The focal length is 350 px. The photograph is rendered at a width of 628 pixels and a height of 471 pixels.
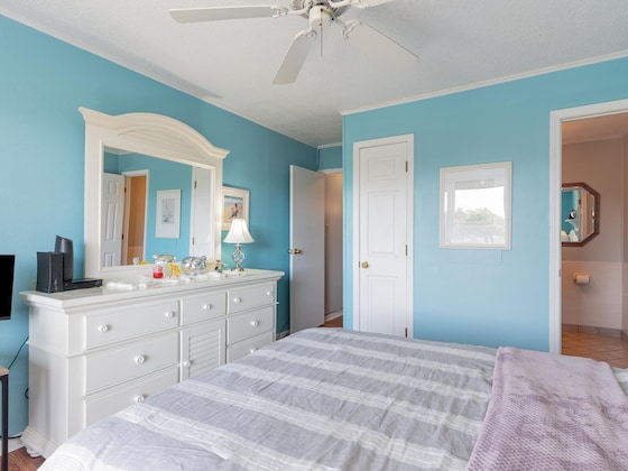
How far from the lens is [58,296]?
68.6 inches

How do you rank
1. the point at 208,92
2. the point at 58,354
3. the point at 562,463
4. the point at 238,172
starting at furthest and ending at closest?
the point at 238,172
the point at 208,92
the point at 58,354
the point at 562,463

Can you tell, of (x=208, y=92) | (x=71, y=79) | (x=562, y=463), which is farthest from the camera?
(x=208, y=92)

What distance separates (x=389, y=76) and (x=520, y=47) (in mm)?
865

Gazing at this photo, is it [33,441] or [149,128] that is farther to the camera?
[149,128]

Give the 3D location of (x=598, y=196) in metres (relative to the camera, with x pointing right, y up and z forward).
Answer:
(3.45, 0.47, 4.28)

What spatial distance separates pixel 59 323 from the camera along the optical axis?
5.56 feet

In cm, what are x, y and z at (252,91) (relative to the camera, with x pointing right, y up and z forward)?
(-52, 121, 290)

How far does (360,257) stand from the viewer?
338cm

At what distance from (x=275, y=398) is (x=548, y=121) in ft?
9.10

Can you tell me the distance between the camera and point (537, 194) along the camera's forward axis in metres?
2.65

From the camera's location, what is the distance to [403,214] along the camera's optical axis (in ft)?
10.4

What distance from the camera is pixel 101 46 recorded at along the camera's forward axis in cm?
219

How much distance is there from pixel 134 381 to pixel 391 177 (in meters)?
2.56

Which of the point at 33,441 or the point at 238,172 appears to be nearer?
the point at 33,441

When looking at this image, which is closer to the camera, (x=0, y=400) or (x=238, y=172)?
(x=0, y=400)

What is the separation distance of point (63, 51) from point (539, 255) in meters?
3.52

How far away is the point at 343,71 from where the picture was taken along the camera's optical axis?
257cm

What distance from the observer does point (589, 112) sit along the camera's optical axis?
2505mm

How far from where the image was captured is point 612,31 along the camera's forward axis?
213cm

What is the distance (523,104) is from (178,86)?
8.94ft

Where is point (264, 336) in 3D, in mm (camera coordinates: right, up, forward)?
(-422, -855, 2905)

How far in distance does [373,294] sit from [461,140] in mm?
1555
